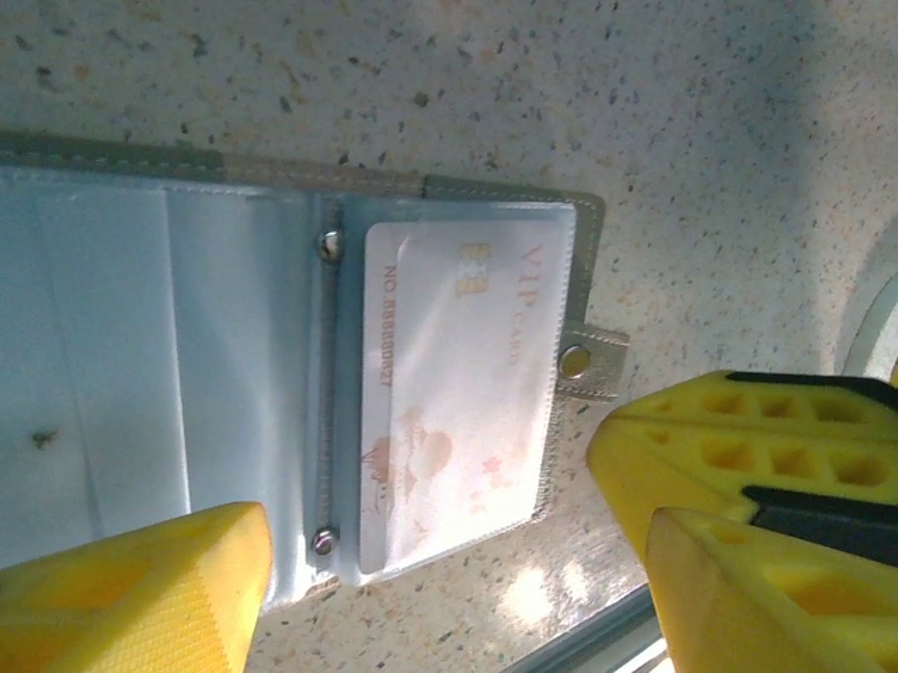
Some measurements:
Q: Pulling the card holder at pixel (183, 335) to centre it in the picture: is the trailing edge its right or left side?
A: left
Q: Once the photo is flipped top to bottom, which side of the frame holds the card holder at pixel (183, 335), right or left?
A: left
